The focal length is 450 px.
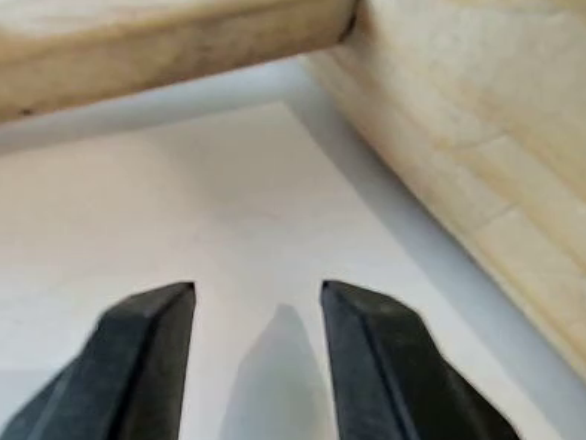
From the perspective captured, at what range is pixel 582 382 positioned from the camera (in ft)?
0.394

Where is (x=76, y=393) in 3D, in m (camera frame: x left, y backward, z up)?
(0.029, -0.056, -0.023)

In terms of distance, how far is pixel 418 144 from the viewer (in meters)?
0.132

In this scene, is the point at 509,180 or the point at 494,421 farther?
the point at 509,180

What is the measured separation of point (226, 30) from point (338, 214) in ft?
0.204

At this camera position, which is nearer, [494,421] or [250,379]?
[494,421]

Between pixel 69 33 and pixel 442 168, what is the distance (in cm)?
10.3

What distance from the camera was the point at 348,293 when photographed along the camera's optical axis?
0.085 meters

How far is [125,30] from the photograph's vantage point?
12.3 cm

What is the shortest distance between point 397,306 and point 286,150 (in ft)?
0.312

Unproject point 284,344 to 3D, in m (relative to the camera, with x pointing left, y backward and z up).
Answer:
(0.002, -0.116, -0.033)

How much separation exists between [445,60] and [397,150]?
30mm

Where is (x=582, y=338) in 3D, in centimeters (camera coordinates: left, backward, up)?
(-6.4, -10.5, -2.7)

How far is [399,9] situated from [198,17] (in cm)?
5.2

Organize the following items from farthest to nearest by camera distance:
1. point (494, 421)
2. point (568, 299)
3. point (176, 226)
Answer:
point (176, 226) → point (568, 299) → point (494, 421)

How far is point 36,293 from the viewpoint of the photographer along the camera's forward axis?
0.117 m

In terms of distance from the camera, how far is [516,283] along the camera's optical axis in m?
0.116

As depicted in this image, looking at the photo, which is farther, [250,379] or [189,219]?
[189,219]

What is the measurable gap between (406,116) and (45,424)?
0.380 ft

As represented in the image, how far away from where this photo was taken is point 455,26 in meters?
0.112

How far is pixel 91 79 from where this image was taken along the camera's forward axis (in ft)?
0.416

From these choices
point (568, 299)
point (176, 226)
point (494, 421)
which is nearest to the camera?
point (494, 421)

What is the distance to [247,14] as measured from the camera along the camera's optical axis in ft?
0.433
